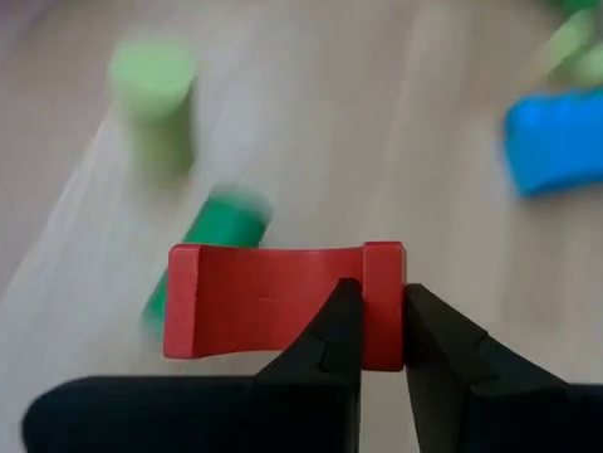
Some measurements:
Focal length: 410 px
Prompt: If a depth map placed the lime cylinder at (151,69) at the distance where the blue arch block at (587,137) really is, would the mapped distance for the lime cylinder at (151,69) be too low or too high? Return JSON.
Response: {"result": "too high"}

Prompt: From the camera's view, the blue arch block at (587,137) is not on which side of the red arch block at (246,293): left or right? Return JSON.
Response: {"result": "left"}

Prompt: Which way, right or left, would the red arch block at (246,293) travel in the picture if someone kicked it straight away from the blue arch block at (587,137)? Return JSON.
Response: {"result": "left"}

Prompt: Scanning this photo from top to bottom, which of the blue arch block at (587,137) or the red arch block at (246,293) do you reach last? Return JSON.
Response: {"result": "the red arch block"}

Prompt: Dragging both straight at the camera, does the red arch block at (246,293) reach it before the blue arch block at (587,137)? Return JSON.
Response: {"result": "yes"}

